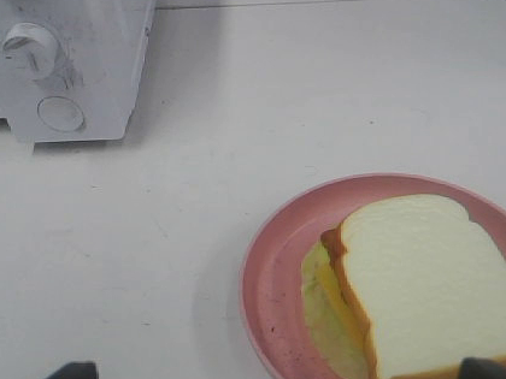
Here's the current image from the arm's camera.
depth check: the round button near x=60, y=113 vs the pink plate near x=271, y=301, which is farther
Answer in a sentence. The round button sits farther back.
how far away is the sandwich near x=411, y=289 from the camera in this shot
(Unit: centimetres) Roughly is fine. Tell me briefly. Approximately 36 centimetres.
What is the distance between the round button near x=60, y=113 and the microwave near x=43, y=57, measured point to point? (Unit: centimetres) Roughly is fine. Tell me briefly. About 6 centimetres.
